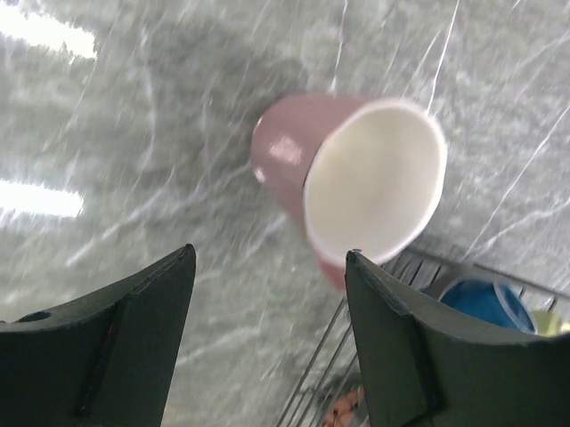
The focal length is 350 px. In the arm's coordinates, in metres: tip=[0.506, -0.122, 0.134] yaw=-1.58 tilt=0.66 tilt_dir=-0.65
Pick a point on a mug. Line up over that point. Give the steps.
Mug: pixel (386, 177)
Spot straight below the gripper: (208, 185)
Offset right in the image ≈ 0.078 m
Offset up in the image ≈ 0.022 m
Image right, in the arm's axes = (cos(yaw), sin(yaw)) = (cos(-1.58), sin(-1.58)) = (-0.009, -1.000)
Image up, in the arm's axes = (-sin(yaw), cos(yaw)) = (1.000, -0.009)
Move = offset right × image right + offset up × image up = 0.078 × (-0.009, -1.000) + 0.022 × (1.000, -0.009) = (0.021, -0.078) m
New position = tip + move = (0.506, -0.122) + (0.021, -0.078) = (0.527, -0.200) m
Distance to move = √(0.021² + (-0.078)²) = 0.081 m
Already lined up (within 0.02 m)? 0.081 ≥ 0.02, so no
